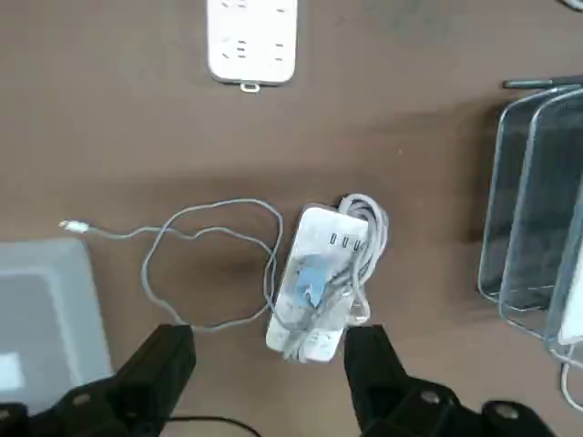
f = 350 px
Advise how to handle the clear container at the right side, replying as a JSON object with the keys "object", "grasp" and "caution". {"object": "clear plastic container", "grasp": "grip a side wall or rim gently", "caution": "avoid squeezing hard and watch for the white cord near it"}
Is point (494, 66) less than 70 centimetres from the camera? yes
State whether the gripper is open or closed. The gripper is open, with a wide gap between its two black fingers.
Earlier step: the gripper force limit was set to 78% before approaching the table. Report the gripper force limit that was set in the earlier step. The gripper force limit was set to 78%.
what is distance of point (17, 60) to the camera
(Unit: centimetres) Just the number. 30.4
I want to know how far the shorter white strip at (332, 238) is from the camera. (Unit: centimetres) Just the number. 38.9
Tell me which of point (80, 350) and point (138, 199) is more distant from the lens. point (138, 199)
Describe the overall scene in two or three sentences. A brown surface is seen from above, with two white power strips on it, one of them with a bundled white cord and a light blue plug or adapter. A loose white cable curls beside that strip, with a clear plastic container at the right and a pale, translucent-looking container or lid at the left. Two black gripper fingers reach in from the bottom edge.
